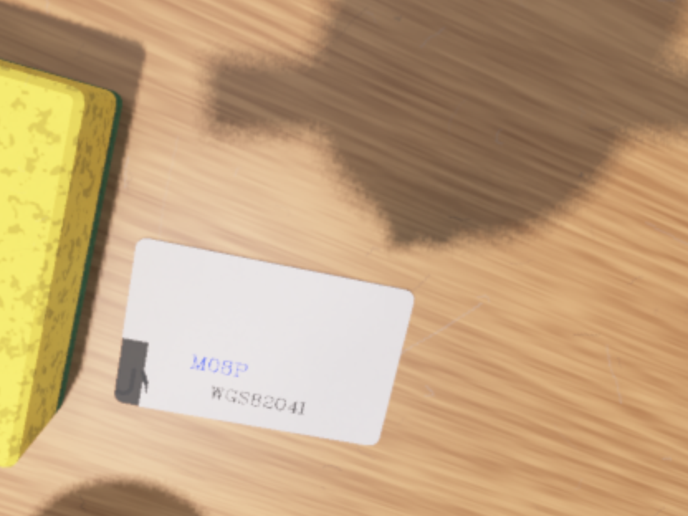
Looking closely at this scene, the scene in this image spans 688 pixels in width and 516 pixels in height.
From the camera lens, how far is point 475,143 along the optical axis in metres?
0.202

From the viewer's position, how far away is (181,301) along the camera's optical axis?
0.677ft

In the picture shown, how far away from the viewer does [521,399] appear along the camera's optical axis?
0.221 meters

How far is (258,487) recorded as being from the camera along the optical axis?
0.729 ft

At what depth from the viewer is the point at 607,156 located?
20.5cm

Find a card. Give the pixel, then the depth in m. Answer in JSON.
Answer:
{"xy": [260, 343], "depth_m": 0.211}

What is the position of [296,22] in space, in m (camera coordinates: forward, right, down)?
(0.192, -0.013, -0.066)

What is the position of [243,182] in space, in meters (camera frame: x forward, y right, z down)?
(0.201, -0.030, -0.022)

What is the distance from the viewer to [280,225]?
204 mm

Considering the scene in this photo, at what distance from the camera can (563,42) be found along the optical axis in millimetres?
198

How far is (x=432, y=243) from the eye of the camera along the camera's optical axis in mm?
208
